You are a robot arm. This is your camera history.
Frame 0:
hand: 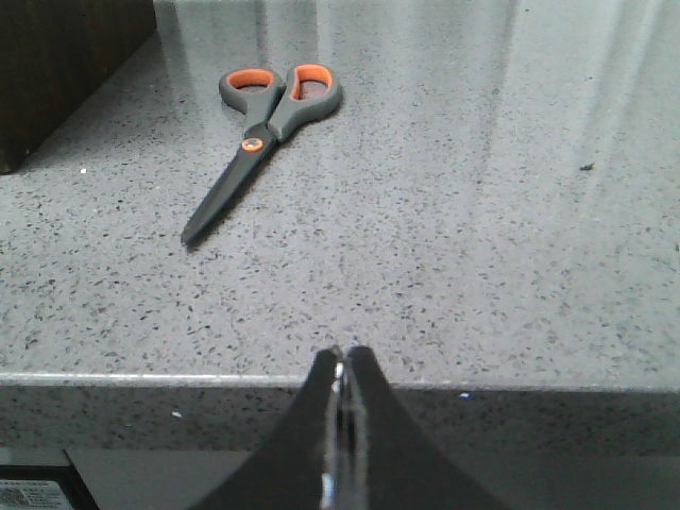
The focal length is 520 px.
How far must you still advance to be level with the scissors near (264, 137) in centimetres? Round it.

18

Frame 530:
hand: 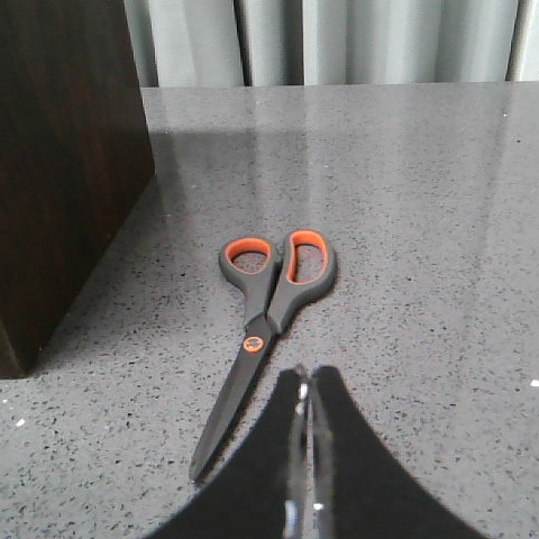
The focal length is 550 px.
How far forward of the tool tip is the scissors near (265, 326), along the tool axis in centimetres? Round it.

18

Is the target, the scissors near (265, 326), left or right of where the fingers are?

left

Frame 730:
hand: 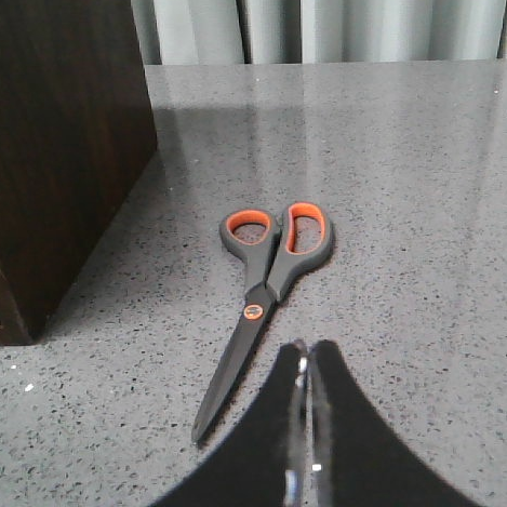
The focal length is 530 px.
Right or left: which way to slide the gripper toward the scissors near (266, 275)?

left

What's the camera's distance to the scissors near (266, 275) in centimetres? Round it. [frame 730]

32

